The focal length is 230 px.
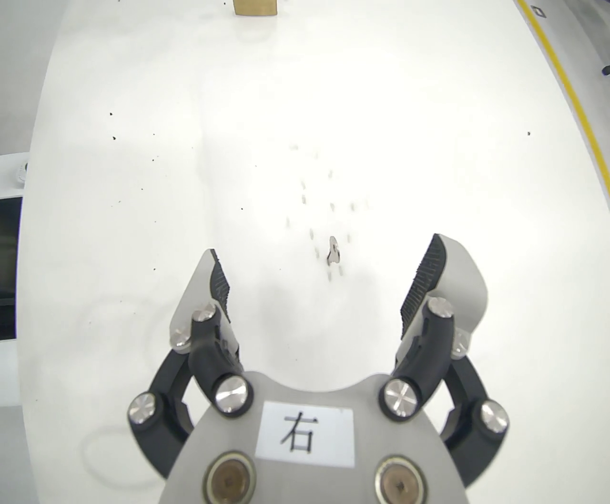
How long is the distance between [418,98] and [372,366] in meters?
0.25

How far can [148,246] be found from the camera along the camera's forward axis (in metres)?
0.17

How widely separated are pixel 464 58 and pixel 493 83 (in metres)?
0.04

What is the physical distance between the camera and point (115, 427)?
0.15 m

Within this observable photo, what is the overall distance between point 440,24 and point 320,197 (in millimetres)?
267

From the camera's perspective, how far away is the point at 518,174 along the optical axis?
0.22 m

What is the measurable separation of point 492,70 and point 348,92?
6.93 inches

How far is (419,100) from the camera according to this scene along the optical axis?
0.734 feet

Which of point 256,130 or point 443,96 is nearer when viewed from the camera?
point 256,130

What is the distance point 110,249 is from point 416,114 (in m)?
0.30

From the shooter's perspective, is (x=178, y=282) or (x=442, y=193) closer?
(x=178, y=282)

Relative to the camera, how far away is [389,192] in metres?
0.20

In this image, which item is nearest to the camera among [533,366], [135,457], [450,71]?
[135,457]

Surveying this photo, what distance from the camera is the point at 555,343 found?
186mm

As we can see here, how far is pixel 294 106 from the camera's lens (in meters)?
0.21

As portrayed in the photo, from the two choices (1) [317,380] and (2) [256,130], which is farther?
(2) [256,130]

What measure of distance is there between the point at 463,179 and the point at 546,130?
0.13 meters

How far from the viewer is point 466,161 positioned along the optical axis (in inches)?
8.43

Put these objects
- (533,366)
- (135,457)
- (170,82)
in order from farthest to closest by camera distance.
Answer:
1. (170,82)
2. (533,366)
3. (135,457)

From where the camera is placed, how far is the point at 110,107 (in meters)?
0.20

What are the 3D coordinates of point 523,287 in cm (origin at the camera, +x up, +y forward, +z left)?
(-4.4, 19.3, -18.9)

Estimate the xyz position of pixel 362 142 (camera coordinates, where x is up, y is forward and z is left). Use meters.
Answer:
(0.087, 0.208, -0.049)

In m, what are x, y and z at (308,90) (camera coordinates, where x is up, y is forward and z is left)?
(0.141, 0.215, 0.000)
